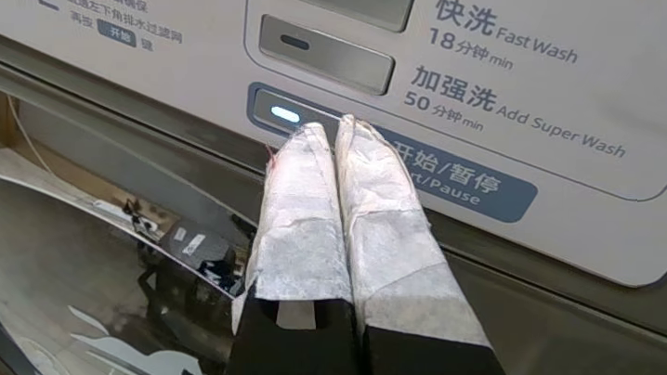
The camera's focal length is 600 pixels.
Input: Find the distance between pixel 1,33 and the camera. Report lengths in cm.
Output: It's 15.4 centimetres away.
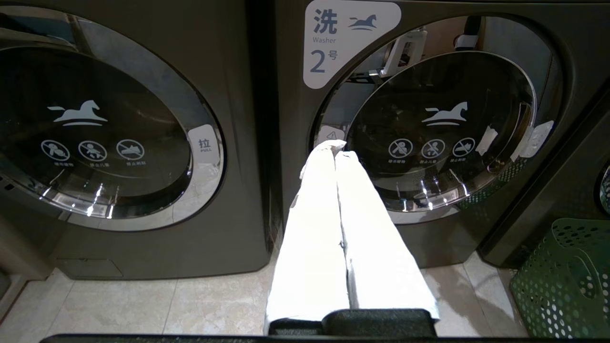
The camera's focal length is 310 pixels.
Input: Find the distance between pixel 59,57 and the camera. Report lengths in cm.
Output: It's 53.0 centimetres away.
